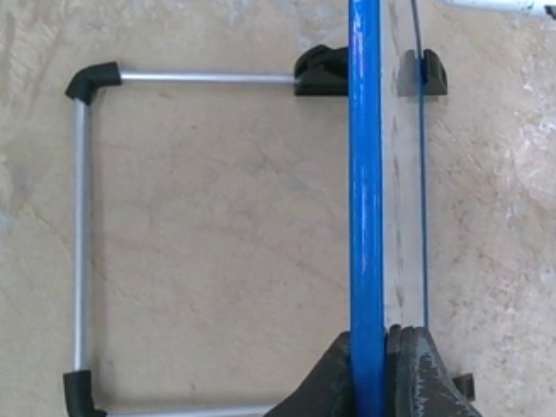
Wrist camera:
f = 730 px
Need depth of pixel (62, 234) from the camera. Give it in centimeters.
33.9
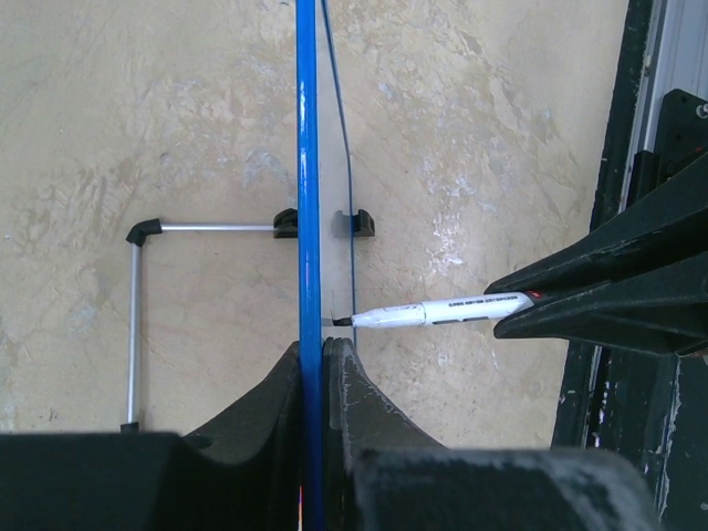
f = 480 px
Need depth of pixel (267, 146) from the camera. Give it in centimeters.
35.9
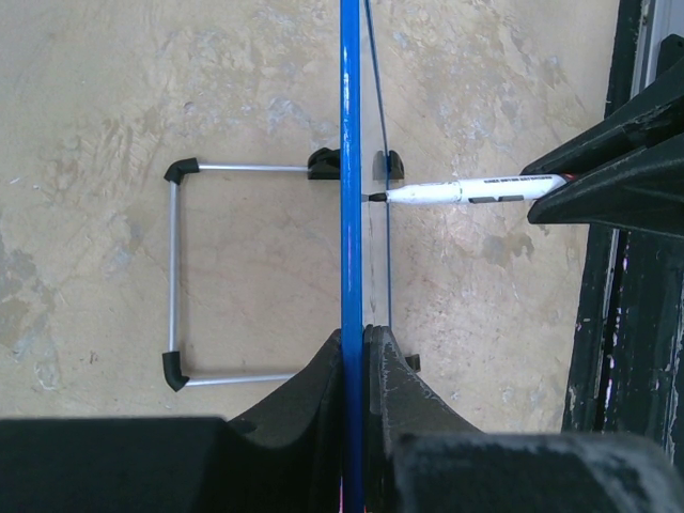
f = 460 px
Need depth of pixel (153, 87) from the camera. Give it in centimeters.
34.7
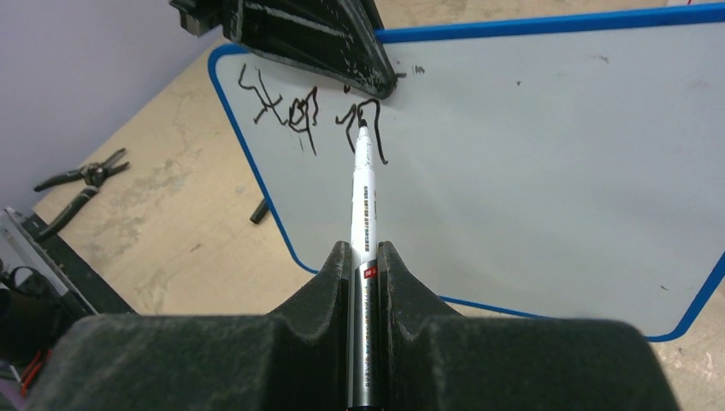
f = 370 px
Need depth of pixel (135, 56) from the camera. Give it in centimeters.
63.9
